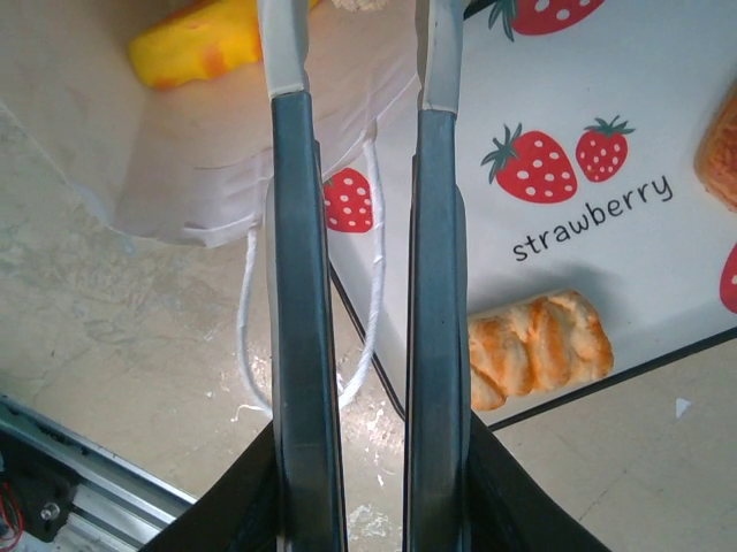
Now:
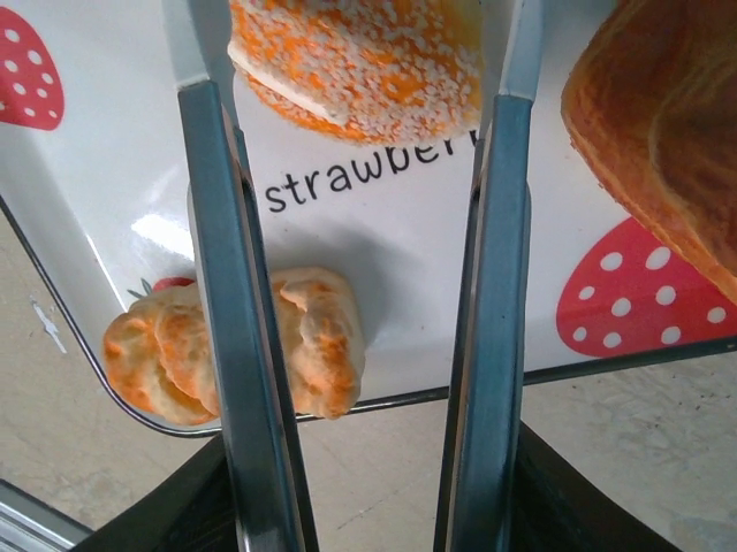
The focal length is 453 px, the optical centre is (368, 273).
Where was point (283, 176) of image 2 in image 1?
[525, 237]
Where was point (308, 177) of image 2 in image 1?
[541, 236]
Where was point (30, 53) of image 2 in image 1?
[358, 189]
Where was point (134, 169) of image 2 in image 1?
hidden
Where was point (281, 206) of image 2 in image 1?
[524, 256]
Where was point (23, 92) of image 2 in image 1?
[349, 212]
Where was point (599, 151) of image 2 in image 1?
[730, 187]
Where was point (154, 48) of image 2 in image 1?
hidden
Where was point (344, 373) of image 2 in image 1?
[605, 342]
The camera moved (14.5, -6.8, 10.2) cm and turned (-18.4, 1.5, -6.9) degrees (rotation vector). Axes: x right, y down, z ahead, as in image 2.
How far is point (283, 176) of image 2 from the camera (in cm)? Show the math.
Same point in image 1: (525, 237)
Lens distortion: small
Without the rotation = (525, 237) rotated by (18.4, -1.5, 6.9) degrees = (535, 103)
Parallax in x = 535 - 283 = 252 px
Pixels from centre = 535 - 368 = 167 px
Depth = (focal length · move right - pixels from centre · move ahead) / parallax = (453 · 14.5 - 167 · 10.2) / 252 = (6568.5 - 1703.4) / 252 = 4865.1 / 252 = 19.3 cm
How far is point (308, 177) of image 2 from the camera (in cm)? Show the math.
Same point in image 1: (541, 236)
Lens distortion: small
Without the rotation = (541, 236) rotated by (18.4, -1.5, 6.9) degrees = (552, 104)
Parallax in x = 552 - 308 = 244 px
Pixels from centre = 552 - 368 = 184 px
Depth = (focal length · move right - pixels from centre · move ahead) / parallax = (453 · 14.5 - 184 · 10.2) / 244 = (6568.5 - 1876.8) / 244 = 4691.7 / 244 = 19.2 cm
